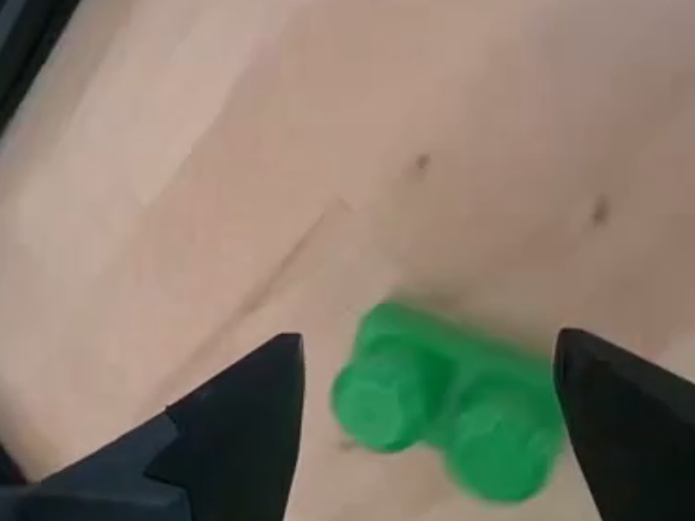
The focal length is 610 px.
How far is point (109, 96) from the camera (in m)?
0.207
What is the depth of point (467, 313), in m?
0.179
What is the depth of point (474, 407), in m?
0.151
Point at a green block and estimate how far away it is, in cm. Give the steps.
Position in the image: (439, 385)
Edges: (351, 357), (561, 449)
Apparent size = sqrt((561 - 351)^2 + (449 - 357)^2) = 229 px
Real size: about 5.7 cm
Distance = focal length * real size / apparent size = 610 * 5.7 / 229 = 15.2 cm
